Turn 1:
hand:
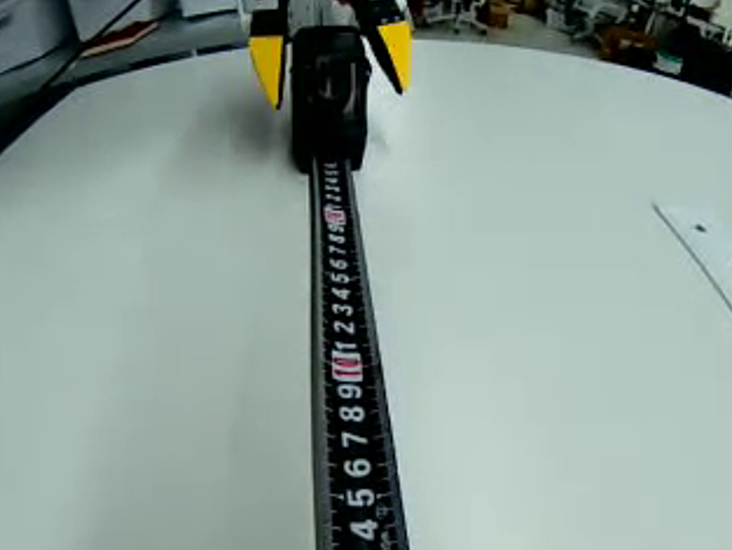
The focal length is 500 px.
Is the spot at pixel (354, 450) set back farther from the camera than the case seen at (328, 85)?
No

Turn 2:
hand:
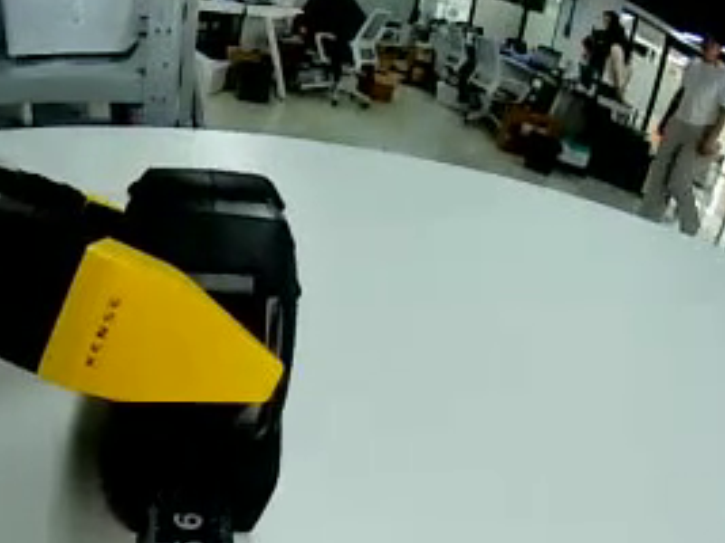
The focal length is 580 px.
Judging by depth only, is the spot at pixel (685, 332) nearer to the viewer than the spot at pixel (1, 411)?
No

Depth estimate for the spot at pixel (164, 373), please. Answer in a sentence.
The camera is separated from the spot at pixel (164, 373) by 105 mm.

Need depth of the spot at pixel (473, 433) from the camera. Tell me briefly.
The spot at pixel (473, 433) sits 215 mm from the camera.

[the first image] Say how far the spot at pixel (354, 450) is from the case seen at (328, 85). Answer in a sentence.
In the real scene, the spot at pixel (354, 450) and the case seen at (328, 85) are separated by 204 mm, point to point.

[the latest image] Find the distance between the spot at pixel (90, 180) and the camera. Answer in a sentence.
Along the camera's viewing axis, the spot at pixel (90, 180) is 354 mm out.

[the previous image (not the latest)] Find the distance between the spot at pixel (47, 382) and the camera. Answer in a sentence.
The camera sees the spot at pixel (47, 382) at a depth of 176 mm.

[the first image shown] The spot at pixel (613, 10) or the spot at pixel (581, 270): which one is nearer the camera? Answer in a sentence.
Comparing the spot at pixel (613, 10) with the spot at pixel (581, 270), the nearer to the camera is the spot at pixel (581, 270).

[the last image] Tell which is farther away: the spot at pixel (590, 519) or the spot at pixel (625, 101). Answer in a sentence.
Of the pair the spot at pixel (590, 519) and the spot at pixel (625, 101), the one farther out is the spot at pixel (625, 101).

